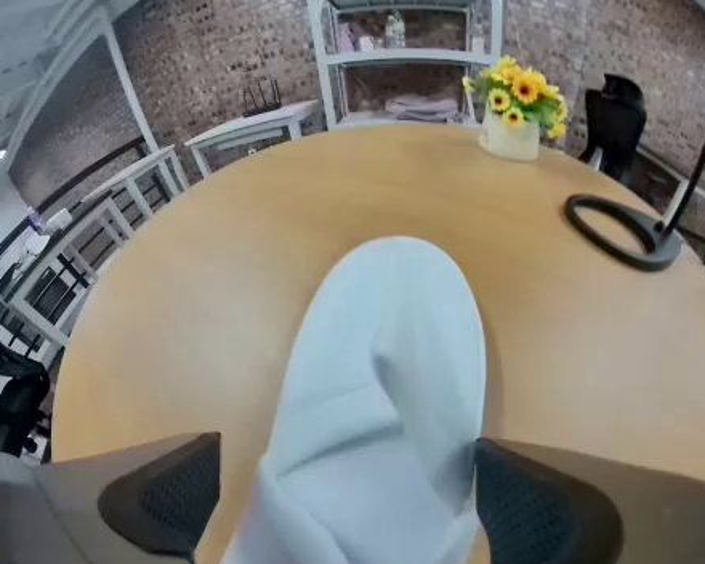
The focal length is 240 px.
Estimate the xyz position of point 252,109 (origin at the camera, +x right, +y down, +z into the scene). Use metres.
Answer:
(-0.749, -1.340, 1.637)

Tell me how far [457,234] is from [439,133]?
45.3 cm

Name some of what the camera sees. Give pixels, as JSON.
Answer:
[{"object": "slipper", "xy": [380, 402]}]

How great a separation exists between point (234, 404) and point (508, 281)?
22.6cm

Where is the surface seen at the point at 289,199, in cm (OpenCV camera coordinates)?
(-8.7, -11.7, 33.3)

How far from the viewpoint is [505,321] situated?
15.5cm

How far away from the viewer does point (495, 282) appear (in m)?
0.18

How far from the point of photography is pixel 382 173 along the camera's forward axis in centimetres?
36.4

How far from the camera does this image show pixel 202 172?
64.02 inches

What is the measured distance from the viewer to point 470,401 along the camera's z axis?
0.10 m

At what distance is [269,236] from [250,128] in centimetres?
157.2

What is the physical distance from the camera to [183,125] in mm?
2187

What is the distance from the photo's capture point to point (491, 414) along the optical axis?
11.2 centimetres

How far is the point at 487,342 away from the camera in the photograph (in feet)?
0.48

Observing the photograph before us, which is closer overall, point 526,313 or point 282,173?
point 526,313

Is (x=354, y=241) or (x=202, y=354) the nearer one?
(x=202, y=354)

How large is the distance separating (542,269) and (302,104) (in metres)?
2.02
